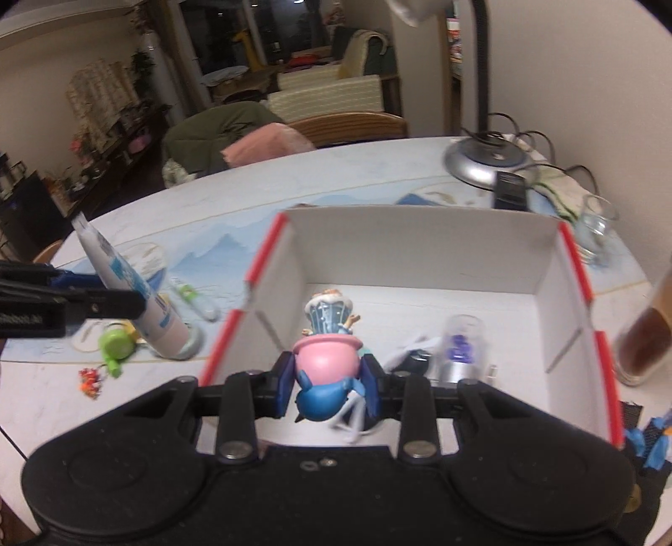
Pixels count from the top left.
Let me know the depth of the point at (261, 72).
132.6 in
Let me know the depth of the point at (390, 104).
69.6 in
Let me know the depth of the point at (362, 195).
19.2 in
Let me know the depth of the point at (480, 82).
16.2 in
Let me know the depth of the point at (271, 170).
23.9 in
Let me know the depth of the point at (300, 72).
85.0 in
